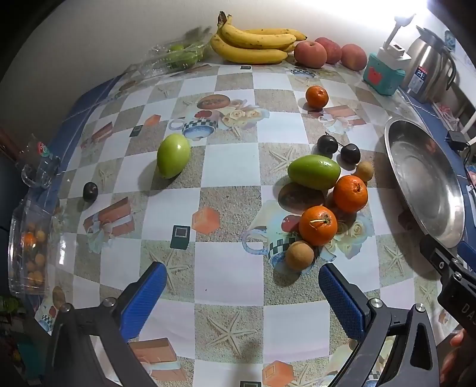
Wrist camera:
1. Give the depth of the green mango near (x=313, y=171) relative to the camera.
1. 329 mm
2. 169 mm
2
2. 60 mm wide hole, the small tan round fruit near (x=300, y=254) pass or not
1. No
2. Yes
2
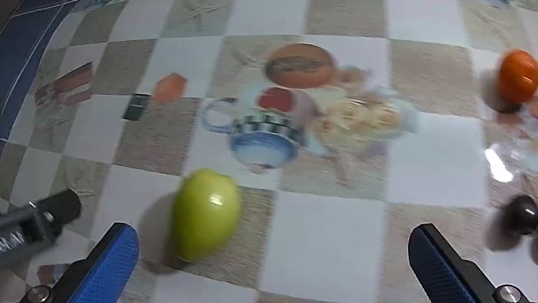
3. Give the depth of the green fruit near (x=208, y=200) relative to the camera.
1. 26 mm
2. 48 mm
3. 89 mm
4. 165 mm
4
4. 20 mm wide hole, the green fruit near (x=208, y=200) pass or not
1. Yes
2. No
2
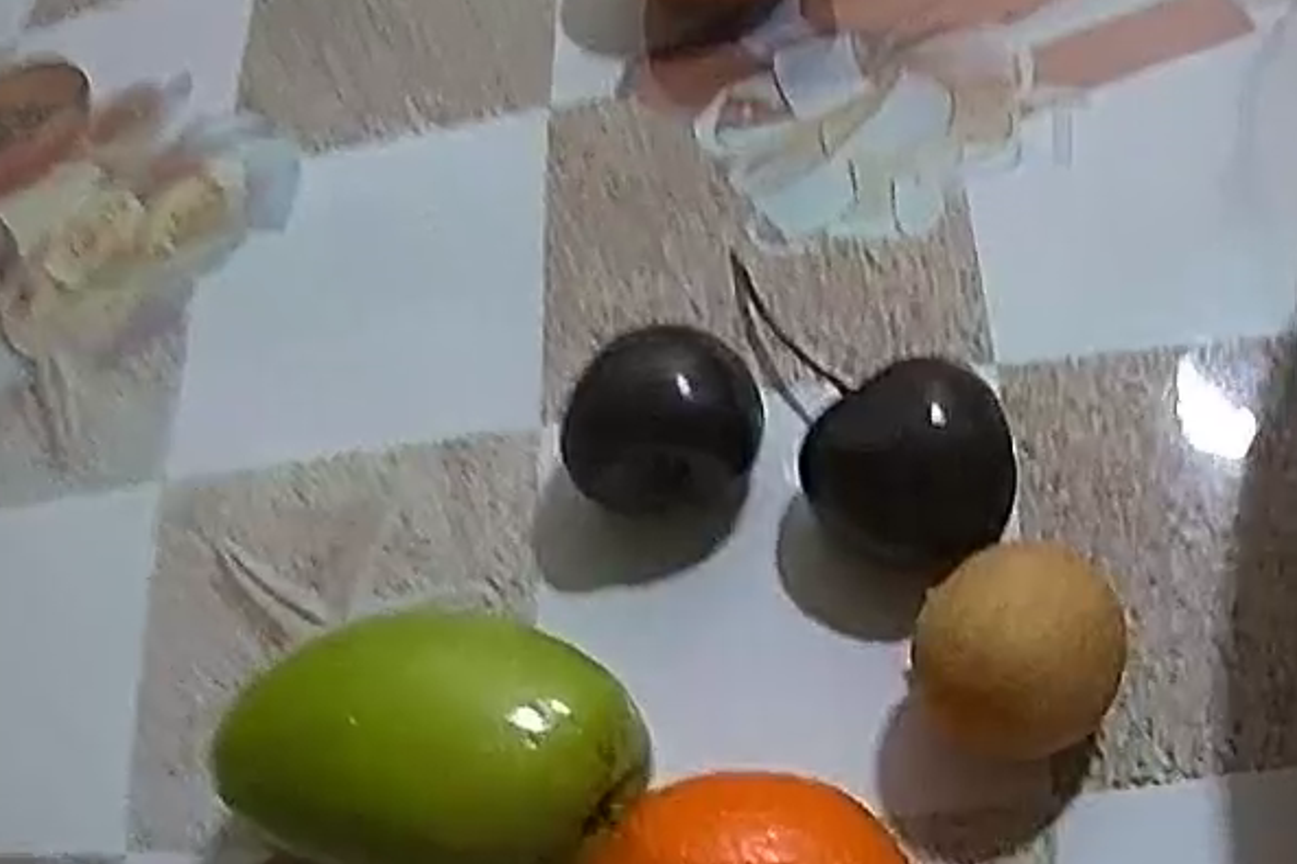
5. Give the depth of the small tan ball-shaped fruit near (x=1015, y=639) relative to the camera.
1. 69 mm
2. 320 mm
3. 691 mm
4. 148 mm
4
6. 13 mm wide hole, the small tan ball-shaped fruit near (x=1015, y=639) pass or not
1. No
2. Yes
1
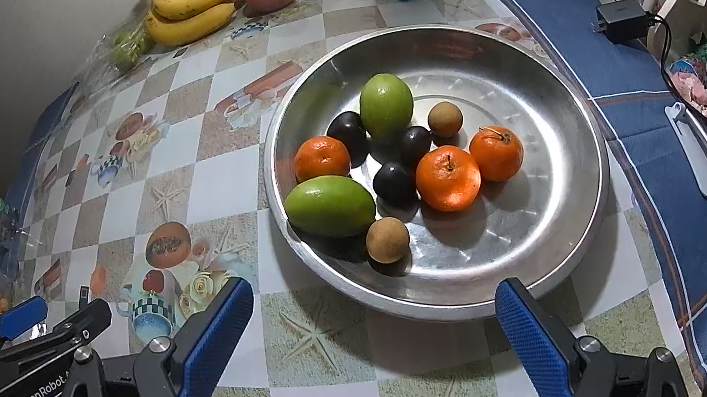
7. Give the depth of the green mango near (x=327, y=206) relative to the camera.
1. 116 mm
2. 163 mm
2
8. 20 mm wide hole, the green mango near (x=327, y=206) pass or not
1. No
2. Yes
1
